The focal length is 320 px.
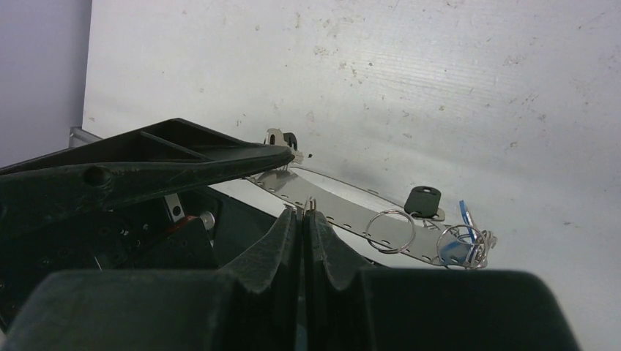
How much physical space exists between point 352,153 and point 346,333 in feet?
1.18

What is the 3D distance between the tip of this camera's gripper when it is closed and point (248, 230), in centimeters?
33.2

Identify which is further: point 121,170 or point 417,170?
point 417,170

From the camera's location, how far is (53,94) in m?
0.57

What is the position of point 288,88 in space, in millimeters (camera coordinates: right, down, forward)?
(-26, -113, 413)

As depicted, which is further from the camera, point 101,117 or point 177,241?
point 101,117

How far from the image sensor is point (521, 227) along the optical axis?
318 millimetres

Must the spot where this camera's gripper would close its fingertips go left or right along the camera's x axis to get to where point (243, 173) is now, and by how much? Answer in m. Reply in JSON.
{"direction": "left", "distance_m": 0.028}

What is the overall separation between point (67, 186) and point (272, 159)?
88mm

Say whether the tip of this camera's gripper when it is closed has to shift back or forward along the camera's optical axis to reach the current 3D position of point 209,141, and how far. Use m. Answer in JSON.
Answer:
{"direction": "forward", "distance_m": 0.027}

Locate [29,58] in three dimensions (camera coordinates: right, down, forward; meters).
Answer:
(-0.465, -0.194, 0.524)

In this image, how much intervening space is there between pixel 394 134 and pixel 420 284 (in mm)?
345

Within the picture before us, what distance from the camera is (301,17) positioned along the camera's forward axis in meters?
0.39

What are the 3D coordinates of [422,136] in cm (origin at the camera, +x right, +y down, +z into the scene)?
(12.5, -4.2, 34.9)

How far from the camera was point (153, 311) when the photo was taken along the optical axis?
0.03 m

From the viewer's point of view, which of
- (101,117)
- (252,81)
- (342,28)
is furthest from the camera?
(101,117)

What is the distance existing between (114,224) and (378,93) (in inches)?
11.67

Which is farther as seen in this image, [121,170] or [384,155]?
[384,155]

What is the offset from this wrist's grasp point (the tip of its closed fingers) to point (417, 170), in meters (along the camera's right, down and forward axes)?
(0.125, -0.024, 0.205)

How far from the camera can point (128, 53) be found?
21.01 inches

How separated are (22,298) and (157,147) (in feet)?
0.27

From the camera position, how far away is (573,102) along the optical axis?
0.29 metres

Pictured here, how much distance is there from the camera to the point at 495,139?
1.047 ft

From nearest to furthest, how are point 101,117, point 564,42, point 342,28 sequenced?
point 564,42 < point 342,28 < point 101,117

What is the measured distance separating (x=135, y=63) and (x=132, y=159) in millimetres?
458

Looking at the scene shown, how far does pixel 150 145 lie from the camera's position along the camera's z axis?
0.534 ft

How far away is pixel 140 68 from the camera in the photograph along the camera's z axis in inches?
20.69
